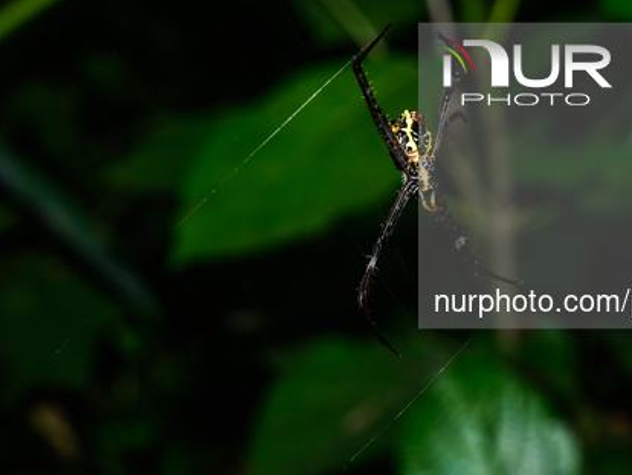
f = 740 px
What is the depth value of the orb-weaver spider at pixel column 414, row 179? 0.140 m
What would a ruler say the orb-weaver spider at pixel column 414, row 179 is, lengthwise? 0.061 m
